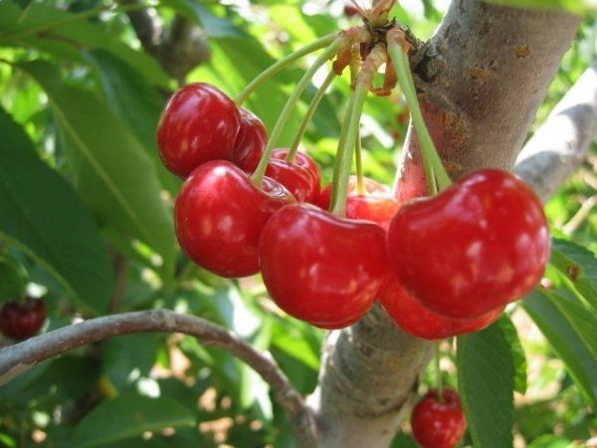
Is the spot at (x=278, y=173) or the cherry cluster at (x=354, y=250) the nearer one? Use a full sentence. Of the spot at (x=278, y=173) and the cherry cluster at (x=354, y=250), the one in front from the camera's view is the cherry cluster at (x=354, y=250).
The cherry stem at (x=353, y=130) is how far from the camera (cm)? Use a full sentence. The range from the camera to the cherry stem at (x=353, y=130) is 17 centimetres.
Depth check: is the spot at (x=476, y=292) in front of the spot at (x=2, y=134) from the camera's point of view? Write 1 for yes and 0 for no. 1
The spot at (x=184, y=107) and the ripe red cherry at (x=471, y=245): which of them is farther from the lens? Use a full sentence. Of the spot at (x=184, y=107) and the ripe red cherry at (x=471, y=245), the camera is farther from the spot at (x=184, y=107).
In three-dimensional space, how far apart are the cherry stem at (x=353, y=130) and the cherry cluster at (x=354, y=250) (cm)? Use a full sentence. Going straight from the cherry stem at (x=353, y=130) to the cherry cluster at (x=354, y=250) covers 2 centimetres.
Estimate, in the real 3D scene, the distance from the spot at (x=476, y=292) to the spot at (x=2, y=134). Measure in cm. Use a full sentence. The distance separating the spot at (x=476, y=292) and the spot at (x=2, y=134) is roughly 14 centimetres.
